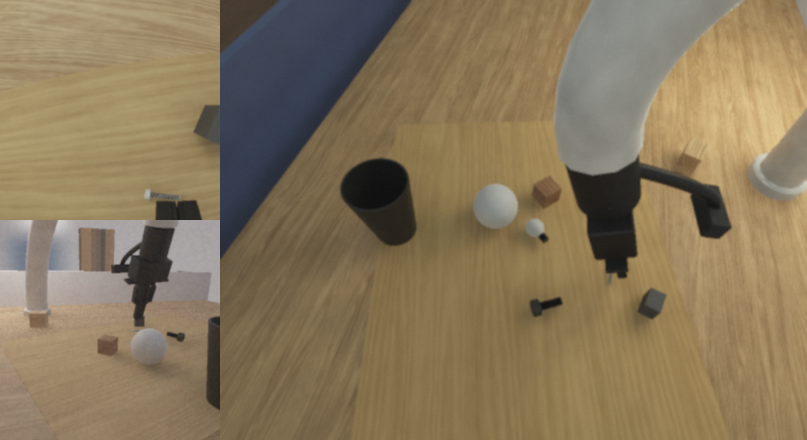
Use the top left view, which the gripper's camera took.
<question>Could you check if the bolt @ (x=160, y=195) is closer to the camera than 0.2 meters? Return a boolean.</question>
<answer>true</answer>
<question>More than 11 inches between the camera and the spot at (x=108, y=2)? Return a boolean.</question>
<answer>false</answer>
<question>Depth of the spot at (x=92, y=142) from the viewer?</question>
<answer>About 152 millimeters.</answer>
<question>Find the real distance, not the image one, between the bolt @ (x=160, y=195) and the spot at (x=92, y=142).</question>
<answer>Around 62 millimeters.</answer>
